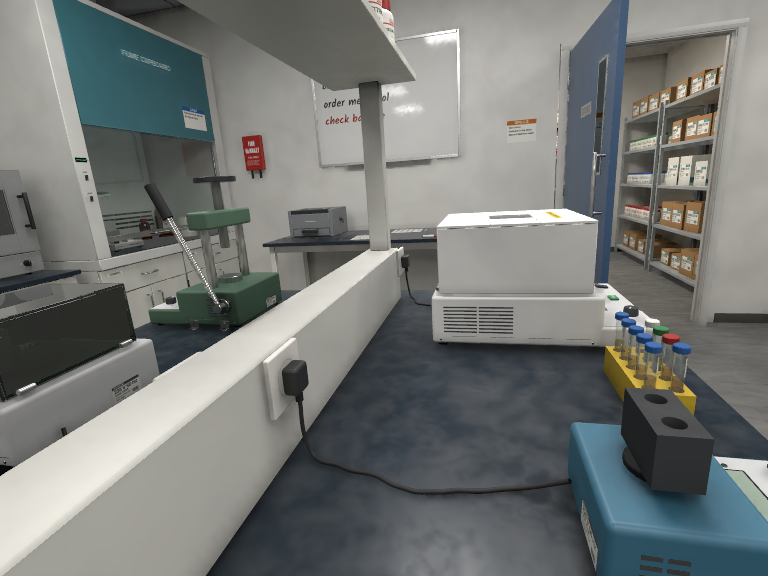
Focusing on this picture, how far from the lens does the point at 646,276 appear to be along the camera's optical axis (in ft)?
14.827

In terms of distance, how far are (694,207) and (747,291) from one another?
1159mm

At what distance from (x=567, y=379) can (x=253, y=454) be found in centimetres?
56.5

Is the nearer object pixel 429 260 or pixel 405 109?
pixel 405 109

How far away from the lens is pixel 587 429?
46.4 cm

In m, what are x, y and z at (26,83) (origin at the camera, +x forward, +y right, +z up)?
(2.233, -1.973, 1.128)

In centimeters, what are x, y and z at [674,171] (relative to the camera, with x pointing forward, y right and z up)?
(422.5, 303.2, 121.6)

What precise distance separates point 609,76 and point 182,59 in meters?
2.980

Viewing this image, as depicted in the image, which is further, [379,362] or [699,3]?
[699,3]

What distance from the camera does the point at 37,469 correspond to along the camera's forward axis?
1.052 feet

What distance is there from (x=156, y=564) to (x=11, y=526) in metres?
0.123

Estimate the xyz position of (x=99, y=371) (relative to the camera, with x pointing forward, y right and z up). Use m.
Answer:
(0.706, -0.496, -0.146)

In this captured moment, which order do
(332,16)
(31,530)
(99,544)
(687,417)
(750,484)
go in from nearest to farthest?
(31,530), (99,544), (687,417), (750,484), (332,16)

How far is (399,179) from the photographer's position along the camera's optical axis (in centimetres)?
336.4

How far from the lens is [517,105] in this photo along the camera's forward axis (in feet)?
9.925

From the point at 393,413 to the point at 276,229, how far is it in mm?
3308

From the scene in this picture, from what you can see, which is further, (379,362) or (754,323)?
(754,323)

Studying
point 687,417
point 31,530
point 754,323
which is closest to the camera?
point 31,530

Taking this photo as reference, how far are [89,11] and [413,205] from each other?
2.412 m

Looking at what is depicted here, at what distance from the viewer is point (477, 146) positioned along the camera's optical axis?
3.161m

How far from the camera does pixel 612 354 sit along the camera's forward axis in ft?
2.391

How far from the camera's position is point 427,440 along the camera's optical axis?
0.601 meters

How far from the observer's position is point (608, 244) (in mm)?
2183
